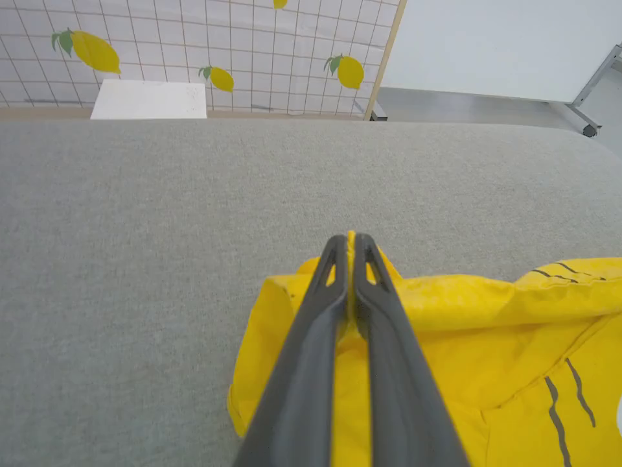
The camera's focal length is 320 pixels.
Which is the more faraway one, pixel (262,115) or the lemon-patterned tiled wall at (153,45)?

Pixel (262,115)

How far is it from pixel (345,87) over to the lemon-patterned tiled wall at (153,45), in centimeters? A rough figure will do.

Roughly 48 centimeters

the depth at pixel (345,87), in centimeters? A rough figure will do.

Roughly 88 centimeters

